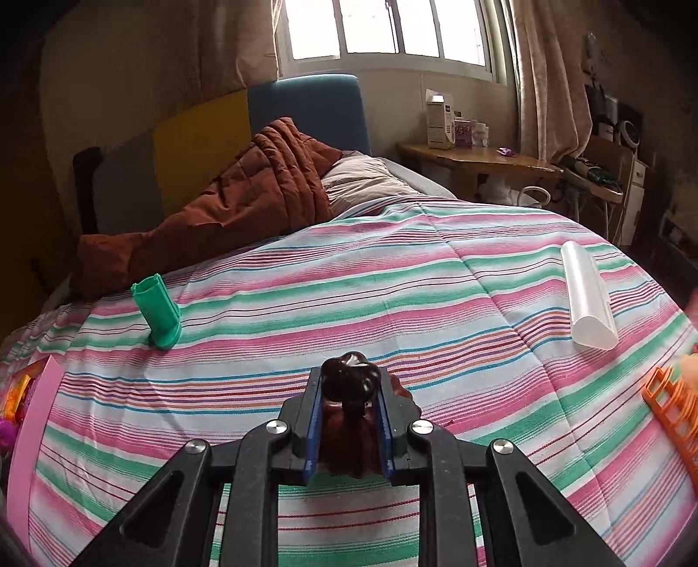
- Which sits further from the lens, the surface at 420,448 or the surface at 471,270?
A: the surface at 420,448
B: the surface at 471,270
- B
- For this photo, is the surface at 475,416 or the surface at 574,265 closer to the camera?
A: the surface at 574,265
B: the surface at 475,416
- B
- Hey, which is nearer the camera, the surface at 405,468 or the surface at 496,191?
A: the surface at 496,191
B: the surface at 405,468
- B
